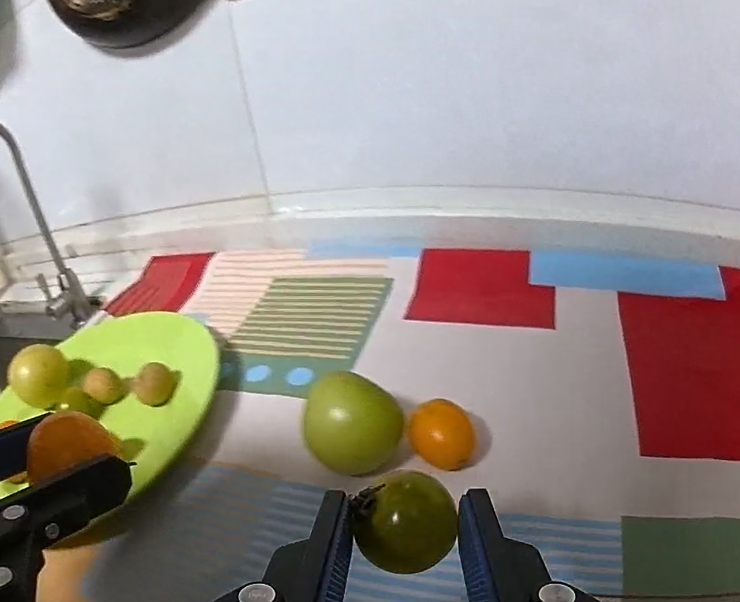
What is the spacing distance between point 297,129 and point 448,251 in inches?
6.61

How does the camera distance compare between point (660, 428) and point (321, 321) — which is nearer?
point (660, 428)

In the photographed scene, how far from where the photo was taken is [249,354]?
0.337 meters

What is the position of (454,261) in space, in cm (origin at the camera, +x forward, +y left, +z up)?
(38.1, -6.6, 3.2)

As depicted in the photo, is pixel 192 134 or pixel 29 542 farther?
pixel 192 134

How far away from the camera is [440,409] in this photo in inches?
8.93

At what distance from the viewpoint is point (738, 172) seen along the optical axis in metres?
0.297

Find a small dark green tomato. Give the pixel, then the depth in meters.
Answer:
(404, 521), 0.104 meters

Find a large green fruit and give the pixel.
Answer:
(353, 420)

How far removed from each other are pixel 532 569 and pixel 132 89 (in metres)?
0.511

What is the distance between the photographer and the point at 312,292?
393mm

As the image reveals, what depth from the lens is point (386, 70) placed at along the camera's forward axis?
0.352m

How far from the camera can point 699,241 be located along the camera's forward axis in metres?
0.323

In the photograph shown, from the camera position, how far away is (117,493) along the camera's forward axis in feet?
0.455

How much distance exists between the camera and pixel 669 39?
0.268 m

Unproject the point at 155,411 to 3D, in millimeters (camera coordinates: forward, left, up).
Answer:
(292, 142, -68)

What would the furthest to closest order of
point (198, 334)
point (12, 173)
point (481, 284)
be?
1. point (12, 173)
2. point (481, 284)
3. point (198, 334)

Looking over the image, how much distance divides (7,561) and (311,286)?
1.075ft

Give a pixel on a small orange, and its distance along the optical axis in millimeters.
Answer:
(439, 432), 220 millimeters

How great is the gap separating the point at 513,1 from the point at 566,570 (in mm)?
356
